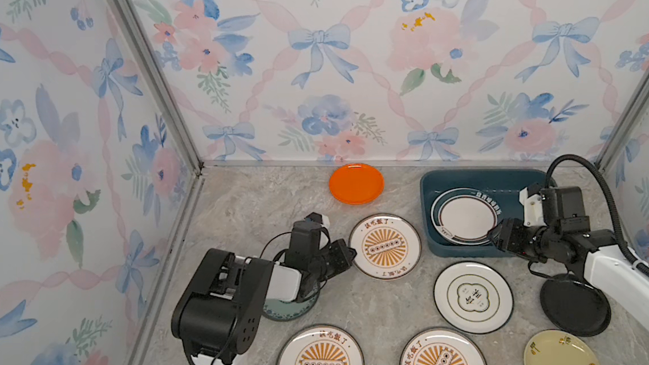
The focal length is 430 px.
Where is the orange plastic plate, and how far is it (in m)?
(352, 183), 1.183 m
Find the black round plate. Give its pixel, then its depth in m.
(573, 305), 0.943 m
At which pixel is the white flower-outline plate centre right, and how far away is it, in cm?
(470, 297), 96.3 cm
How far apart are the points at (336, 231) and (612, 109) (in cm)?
79.5
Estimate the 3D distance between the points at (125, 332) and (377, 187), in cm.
68.3
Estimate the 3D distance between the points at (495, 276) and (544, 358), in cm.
19.9
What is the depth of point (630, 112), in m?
1.099
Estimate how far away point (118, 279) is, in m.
0.902
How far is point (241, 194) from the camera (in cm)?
115.8
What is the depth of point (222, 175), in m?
1.209
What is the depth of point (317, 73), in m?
1.050
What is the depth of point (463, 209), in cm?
111.1
